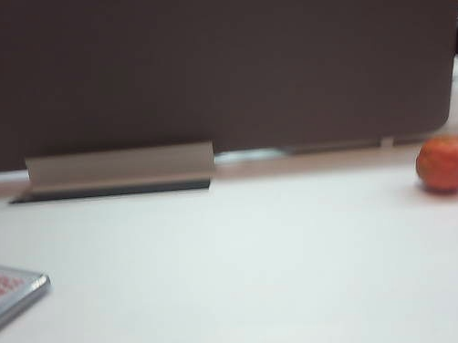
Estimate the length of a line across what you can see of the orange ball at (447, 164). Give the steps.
Real size ~ 7.4 cm
Edges: (447, 135), (447, 191)
Apparent size = 191 - 135 = 56 px
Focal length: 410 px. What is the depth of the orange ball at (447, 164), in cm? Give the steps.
Depth = focal length * real size / apparent size = 410 * 7.4 / 56 = 54.2 cm
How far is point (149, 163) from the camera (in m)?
0.778
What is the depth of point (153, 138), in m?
0.785
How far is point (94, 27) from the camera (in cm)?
69.1
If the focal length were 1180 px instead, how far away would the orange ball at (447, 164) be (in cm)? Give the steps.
Depth = focal length * real size / apparent size = 1180 * 7.4 / 56 = 155.9 cm
